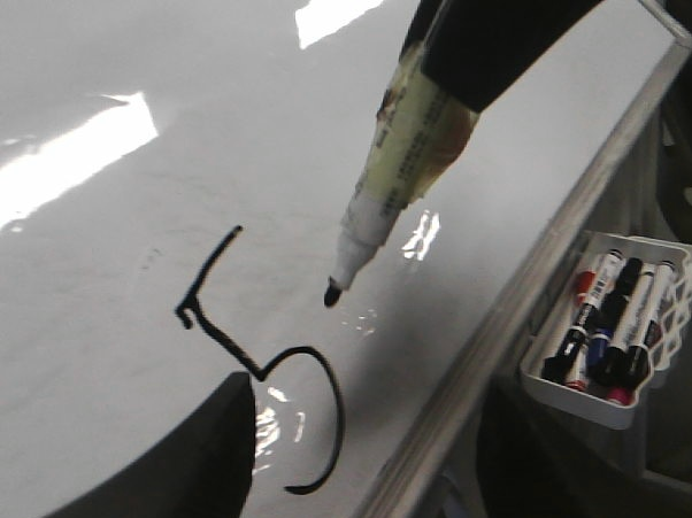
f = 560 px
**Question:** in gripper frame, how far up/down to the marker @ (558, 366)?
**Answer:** down: 16.7 cm

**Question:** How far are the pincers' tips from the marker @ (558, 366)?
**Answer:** 36.4 cm

